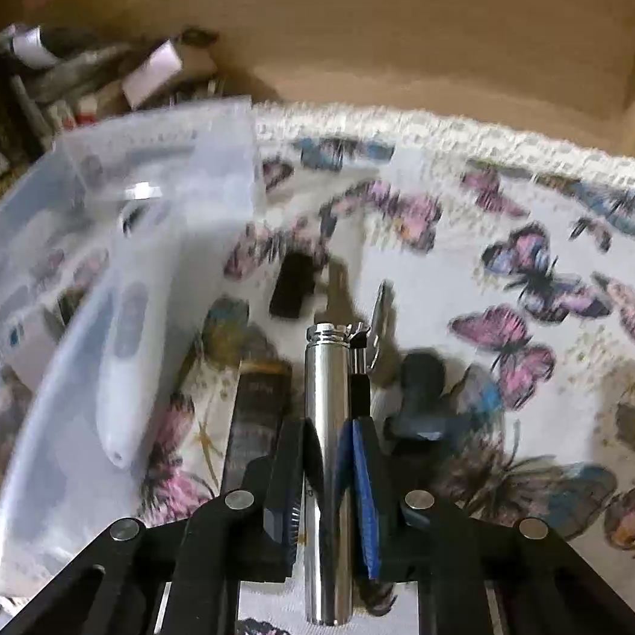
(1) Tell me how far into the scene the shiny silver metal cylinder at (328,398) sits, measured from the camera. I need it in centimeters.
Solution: Around 11.3 cm.
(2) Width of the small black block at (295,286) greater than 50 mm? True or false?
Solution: False.
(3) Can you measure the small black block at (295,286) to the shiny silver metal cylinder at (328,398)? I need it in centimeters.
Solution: Around 9.3 cm.
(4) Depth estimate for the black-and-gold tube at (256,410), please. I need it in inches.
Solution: Around 5.7 in.
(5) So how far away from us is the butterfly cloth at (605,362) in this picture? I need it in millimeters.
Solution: Around 151 mm.
